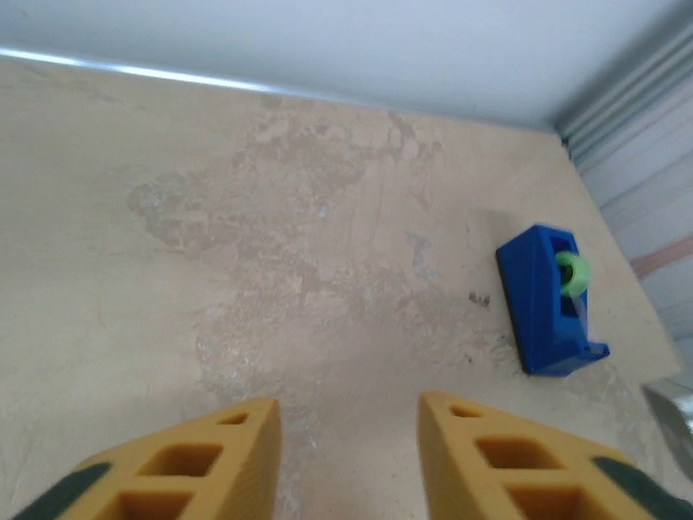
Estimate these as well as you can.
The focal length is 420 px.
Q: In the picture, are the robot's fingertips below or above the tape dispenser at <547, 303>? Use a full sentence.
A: In the picture, the robot's fingertips are below the tape dispenser at <547, 303>.
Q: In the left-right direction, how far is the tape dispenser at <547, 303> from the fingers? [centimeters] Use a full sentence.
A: The lateral move that lines the hand up with the tape dispenser at <547, 303> is 21 centimeters to the right.
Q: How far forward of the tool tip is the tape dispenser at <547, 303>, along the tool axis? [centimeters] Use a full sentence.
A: To be level with the tape dispenser at <547, 303>, the gripper must still advance 30 centimeters.
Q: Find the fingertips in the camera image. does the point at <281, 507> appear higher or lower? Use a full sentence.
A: In the camera image, the point at <281, 507> appears lower than the fingertips.
